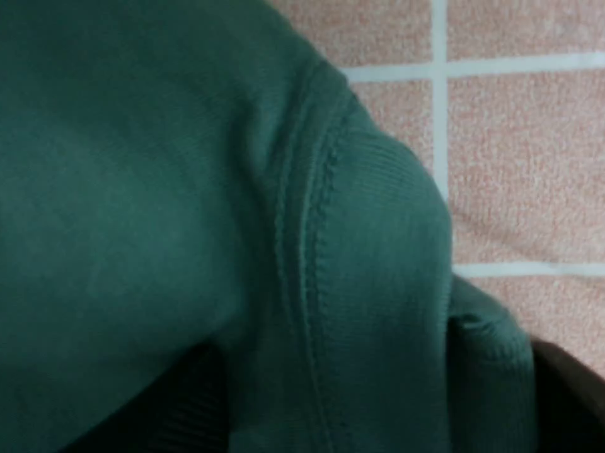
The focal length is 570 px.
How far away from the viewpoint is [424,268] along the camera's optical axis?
98 mm

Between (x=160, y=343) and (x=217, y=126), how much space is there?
0.043 metres

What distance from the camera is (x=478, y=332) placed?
0.318 feet

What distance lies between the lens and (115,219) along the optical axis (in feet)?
0.346

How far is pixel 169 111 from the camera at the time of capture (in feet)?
0.337

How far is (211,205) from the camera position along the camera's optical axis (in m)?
0.104

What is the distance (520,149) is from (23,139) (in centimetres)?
8.7

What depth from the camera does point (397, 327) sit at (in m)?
0.099

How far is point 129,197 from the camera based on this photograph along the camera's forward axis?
0.105 m

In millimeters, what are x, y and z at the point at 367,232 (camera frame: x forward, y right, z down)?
(98, 11, 1)

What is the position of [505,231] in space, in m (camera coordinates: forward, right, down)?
(0.102, 0.037, 0.001)

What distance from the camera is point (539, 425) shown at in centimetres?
10.1

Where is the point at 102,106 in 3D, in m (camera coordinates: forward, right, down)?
(0.103, -0.034, -0.021)

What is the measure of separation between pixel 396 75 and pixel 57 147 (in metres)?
0.060

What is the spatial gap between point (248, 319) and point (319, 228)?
0.94 inches

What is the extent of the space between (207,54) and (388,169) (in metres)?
0.037

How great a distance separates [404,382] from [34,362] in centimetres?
7.0

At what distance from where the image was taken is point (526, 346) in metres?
0.102
